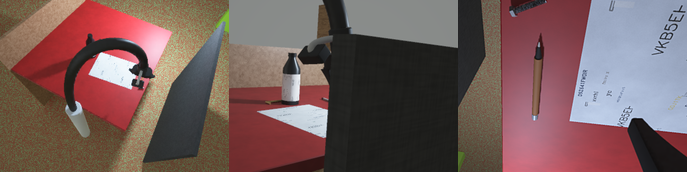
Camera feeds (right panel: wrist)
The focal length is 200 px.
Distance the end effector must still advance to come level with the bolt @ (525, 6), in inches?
4.5 in.
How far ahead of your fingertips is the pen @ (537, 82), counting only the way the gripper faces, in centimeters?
12.7 cm.
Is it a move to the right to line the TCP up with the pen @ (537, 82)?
No.
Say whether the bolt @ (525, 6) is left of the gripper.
Yes.
